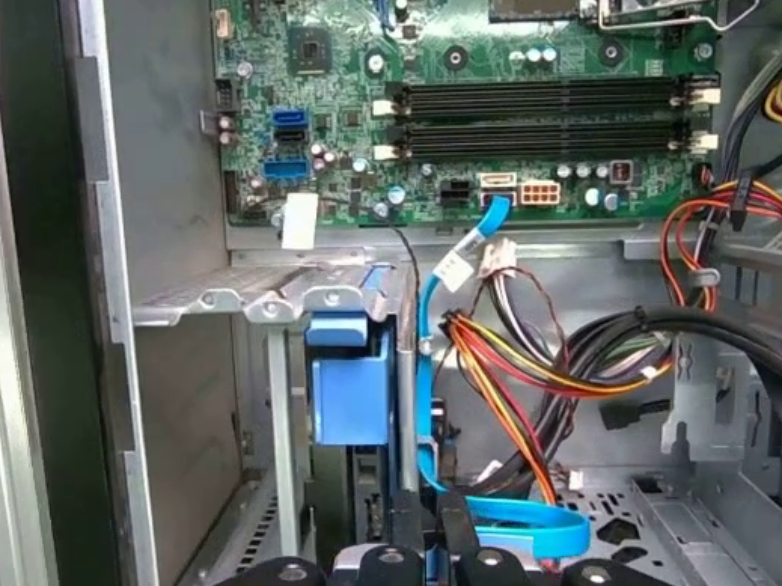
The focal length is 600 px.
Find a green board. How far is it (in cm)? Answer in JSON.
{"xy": [451, 14], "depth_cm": 28.9}
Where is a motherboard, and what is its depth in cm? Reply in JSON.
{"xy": [413, 71], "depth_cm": 29.4}
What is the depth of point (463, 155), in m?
0.29
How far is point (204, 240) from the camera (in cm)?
29.0
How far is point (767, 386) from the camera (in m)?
0.23
